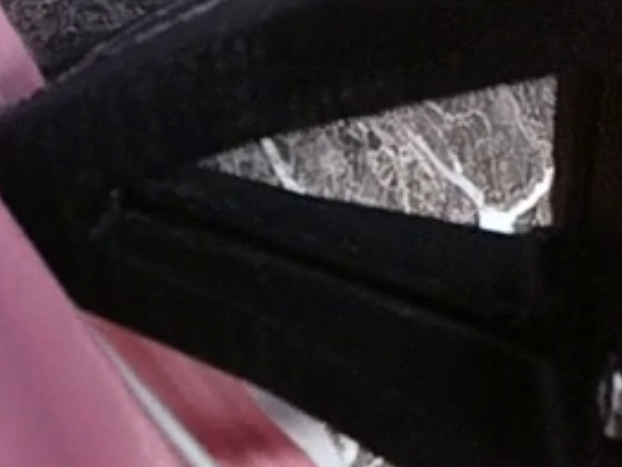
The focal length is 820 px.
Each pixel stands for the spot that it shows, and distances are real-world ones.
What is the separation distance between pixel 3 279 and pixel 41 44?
11.9cm

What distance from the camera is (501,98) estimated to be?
28.3 cm

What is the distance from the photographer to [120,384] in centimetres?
8.0

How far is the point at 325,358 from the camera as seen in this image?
0.242 feet

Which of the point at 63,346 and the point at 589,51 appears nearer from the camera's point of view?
the point at 589,51

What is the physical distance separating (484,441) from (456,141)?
0.658 feet

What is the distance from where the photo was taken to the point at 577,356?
7.0cm

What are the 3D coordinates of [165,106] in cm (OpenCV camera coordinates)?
(-1.1, -1.0, 6.2)

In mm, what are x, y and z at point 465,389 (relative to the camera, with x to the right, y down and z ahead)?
(14, 14, 74)

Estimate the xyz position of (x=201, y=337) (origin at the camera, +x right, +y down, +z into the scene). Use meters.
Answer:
(-0.010, 0.010, 0.076)

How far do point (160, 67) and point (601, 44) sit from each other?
33 mm

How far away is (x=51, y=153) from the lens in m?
0.069

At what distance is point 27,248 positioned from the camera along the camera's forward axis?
74 mm

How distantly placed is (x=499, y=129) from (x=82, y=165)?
228 millimetres

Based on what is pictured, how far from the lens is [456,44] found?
4.9cm

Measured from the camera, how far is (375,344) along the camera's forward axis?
2.98 inches

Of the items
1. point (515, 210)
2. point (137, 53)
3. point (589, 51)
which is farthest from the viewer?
point (515, 210)

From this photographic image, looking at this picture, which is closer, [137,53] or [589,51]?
[589,51]

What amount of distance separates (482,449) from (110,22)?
155mm

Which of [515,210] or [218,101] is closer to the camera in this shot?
[218,101]

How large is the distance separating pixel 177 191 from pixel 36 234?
0.016 meters

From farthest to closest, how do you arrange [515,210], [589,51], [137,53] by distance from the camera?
[515,210], [137,53], [589,51]

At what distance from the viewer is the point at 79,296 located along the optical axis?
7.8 centimetres
